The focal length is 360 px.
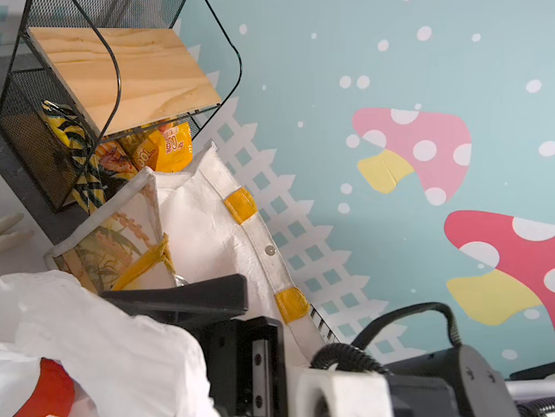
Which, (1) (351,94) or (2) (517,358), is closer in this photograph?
(1) (351,94)

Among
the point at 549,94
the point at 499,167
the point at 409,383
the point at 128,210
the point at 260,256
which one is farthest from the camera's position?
the point at 499,167

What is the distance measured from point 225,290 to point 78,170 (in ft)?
1.114

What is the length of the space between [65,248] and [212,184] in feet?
0.700

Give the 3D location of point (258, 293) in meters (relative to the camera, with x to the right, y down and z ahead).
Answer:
(-0.028, 0.106, 0.477)

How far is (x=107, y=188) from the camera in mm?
502

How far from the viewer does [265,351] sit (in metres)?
0.197

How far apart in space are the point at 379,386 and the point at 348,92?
57.8 cm

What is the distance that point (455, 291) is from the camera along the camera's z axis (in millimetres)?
717

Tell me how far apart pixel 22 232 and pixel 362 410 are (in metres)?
0.442

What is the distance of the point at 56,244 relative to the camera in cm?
44.6

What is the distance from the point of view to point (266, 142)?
0.724 metres

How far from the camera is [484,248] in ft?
2.209

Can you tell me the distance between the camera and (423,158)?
64.9cm

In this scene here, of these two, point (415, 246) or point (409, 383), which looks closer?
point (409, 383)

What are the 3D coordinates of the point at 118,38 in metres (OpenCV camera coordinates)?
(-0.234, -0.232, 0.495)

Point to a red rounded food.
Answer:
(49, 393)

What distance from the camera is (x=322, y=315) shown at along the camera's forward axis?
83.7 cm
